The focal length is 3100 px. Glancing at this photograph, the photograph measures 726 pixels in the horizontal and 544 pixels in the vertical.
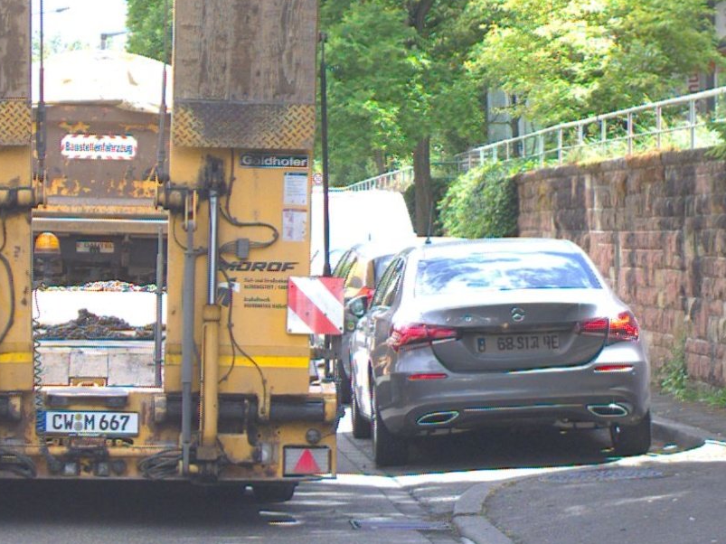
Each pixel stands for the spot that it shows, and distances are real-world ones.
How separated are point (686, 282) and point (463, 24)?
22.0 metres

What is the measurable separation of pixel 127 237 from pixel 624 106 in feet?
31.3

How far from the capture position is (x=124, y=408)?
1529 cm

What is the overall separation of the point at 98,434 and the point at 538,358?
4.77 metres

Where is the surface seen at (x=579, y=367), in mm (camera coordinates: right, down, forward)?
(1349, 592, 19397)

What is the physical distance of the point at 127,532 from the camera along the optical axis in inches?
626

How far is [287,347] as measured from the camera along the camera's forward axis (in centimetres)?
1524

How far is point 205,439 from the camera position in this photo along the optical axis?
1531 centimetres

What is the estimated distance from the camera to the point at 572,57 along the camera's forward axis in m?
35.0

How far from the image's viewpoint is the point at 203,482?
597 inches

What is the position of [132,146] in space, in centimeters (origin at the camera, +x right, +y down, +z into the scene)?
(-196, -105, 2620)

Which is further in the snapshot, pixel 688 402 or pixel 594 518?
pixel 688 402

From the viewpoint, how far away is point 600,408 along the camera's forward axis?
19396mm

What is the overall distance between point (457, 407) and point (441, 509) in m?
1.93

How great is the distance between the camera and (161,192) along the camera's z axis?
26.2m

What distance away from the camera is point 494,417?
1937 centimetres

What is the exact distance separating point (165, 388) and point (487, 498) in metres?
2.89

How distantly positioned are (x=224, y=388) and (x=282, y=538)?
1.01 meters

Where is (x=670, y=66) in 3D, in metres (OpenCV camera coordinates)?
(3.43, -2.28, 34.85)
